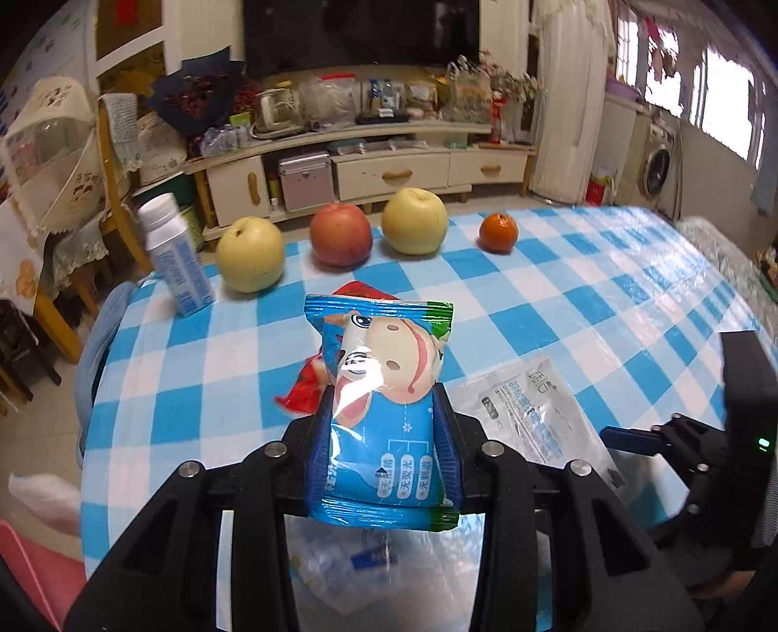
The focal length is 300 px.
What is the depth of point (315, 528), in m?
0.138
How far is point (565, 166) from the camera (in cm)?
134.1
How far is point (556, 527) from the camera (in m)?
0.054
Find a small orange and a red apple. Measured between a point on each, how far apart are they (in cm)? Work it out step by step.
Small orange: at (498, 233), depth ≈ 34.3 cm
Red apple: at (341, 237), depth ≈ 30.5 cm
Gap in the image plane ≈ 18.9 cm
Depth gap = 34.3 − 30.5 = 3.8 cm
Distance = √(gap in the image plane² + depth gap²) = √(18.9² + 3.8²) = 19.3 cm
